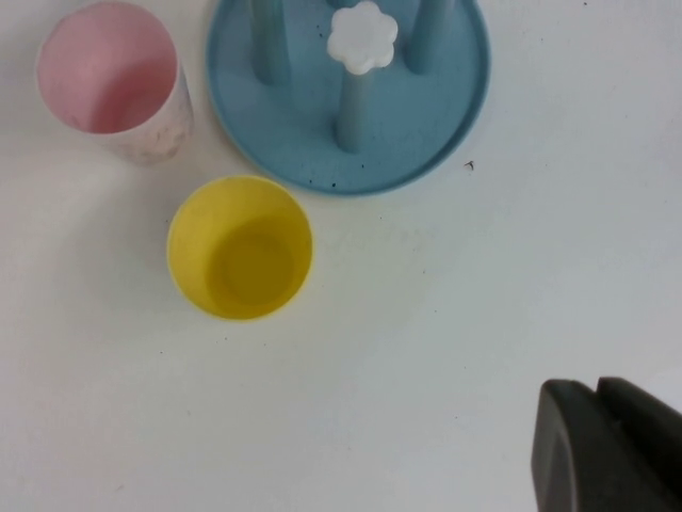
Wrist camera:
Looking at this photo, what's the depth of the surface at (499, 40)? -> approximately 0.461 m
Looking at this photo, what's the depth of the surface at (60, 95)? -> approximately 0.365 m
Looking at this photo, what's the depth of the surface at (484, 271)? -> approximately 0.433 m
